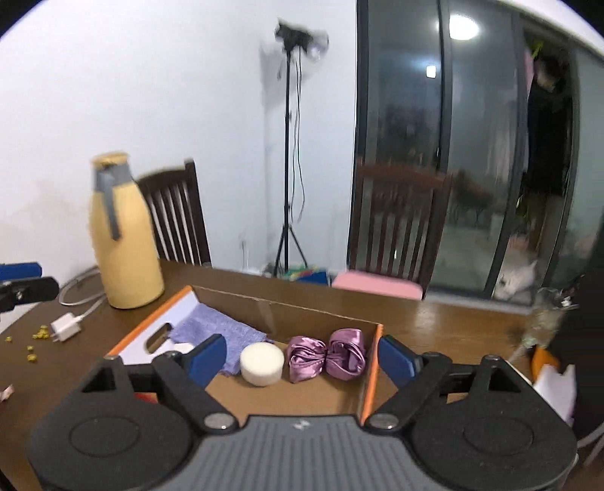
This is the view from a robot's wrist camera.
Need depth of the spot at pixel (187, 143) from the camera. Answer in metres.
1.027

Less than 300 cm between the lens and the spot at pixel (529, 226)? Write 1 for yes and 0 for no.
1

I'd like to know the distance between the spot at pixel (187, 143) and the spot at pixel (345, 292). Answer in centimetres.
94.1

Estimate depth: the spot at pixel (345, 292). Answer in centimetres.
58.6

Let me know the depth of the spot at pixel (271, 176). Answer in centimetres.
184.3

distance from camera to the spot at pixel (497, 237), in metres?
1.702

